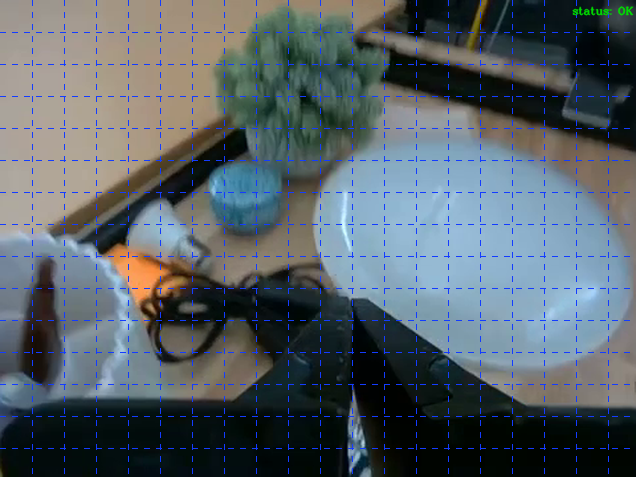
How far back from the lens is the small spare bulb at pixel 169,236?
Roughly 312 mm.
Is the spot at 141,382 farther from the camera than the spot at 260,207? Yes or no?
No.
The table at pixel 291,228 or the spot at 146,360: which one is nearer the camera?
The spot at 146,360.
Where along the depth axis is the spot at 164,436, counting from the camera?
Roughly 33 mm.
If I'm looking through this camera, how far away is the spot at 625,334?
Roughly 313 mm.
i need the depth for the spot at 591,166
Roughly 467 mm.
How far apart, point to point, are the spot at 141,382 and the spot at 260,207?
Roughly 200 mm.
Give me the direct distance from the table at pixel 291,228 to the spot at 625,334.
Roughly 260 mm.
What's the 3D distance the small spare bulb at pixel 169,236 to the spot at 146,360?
Roughly 164 mm.
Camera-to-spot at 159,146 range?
Roughly 459 mm.
